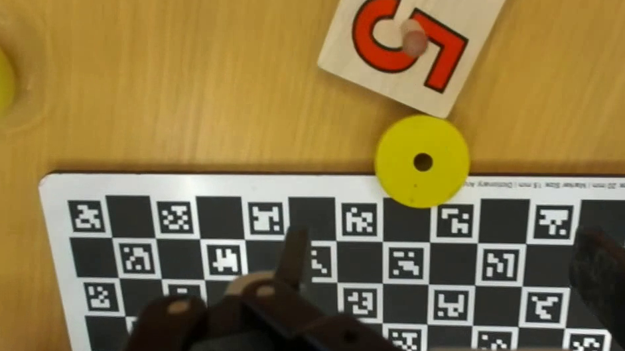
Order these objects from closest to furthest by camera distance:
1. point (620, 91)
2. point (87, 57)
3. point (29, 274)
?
point (620, 91) → point (87, 57) → point (29, 274)

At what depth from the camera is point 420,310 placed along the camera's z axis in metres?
0.212

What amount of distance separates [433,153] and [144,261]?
0.136 m

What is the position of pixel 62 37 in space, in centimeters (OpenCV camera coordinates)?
(-9.9, -5.5, 20.3)

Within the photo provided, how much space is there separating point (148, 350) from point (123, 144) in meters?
0.138

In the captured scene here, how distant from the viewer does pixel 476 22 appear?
0.551 ft

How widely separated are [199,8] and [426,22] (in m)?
0.087

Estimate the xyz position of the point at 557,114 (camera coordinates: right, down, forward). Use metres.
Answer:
(0.097, -0.024, 0.186)

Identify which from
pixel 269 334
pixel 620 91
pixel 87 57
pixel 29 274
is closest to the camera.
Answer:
pixel 269 334

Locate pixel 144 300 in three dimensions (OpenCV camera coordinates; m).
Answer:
(-0.077, 0.057, 0.231)

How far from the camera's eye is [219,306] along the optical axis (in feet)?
0.391

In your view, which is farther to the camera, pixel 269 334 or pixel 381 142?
pixel 381 142

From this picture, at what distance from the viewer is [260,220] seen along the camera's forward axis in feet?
0.693

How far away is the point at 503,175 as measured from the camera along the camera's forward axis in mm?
192

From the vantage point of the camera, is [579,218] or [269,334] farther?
[579,218]

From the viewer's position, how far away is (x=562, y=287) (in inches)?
7.87

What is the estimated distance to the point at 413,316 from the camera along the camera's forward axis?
8.42 inches

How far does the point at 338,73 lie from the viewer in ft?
0.595

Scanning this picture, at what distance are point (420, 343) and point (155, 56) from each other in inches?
6.59

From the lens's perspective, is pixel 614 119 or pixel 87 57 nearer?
pixel 614 119

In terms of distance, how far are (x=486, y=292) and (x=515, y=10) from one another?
11.6cm

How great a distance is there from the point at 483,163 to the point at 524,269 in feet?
0.162

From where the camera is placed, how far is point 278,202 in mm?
208
